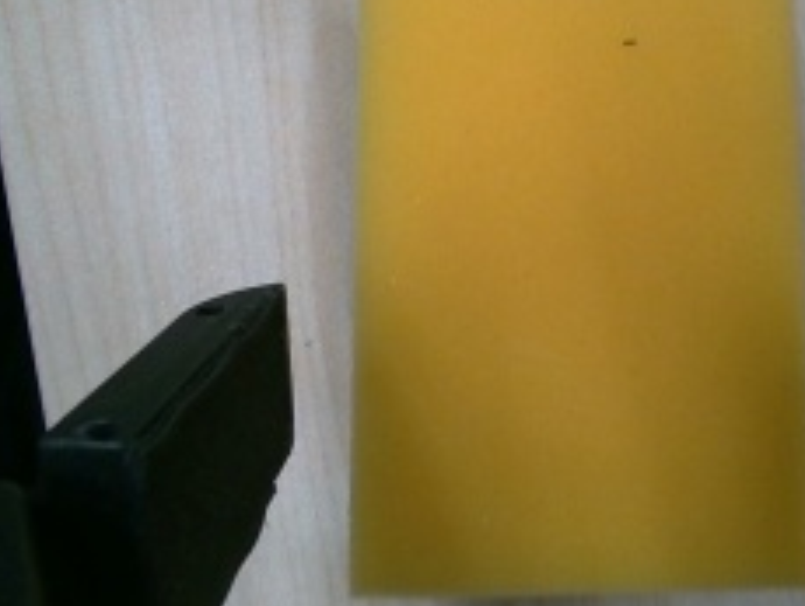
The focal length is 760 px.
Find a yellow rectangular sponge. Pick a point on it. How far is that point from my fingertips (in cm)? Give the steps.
Where the fingertips would meet: at (565, 327), depth ≈ 11.2 cm
Yellow rectangular sponge: at (586, 453), depth ≈ 10.9 cm
Ahead = object depth − fingertip depth = 10.9 − 11.2 = -0.3 cm
Right of the fingertips ≈ 0.3 cm
Down from the fingertips ≈ 1.8 cm
Total distance = √(ahead² + right² + down²) = √((-0.3)² + 0.3² + 1.8²) = 1.8 cm
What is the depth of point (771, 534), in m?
0.109
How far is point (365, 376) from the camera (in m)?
0.110
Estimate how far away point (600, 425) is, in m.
0.109
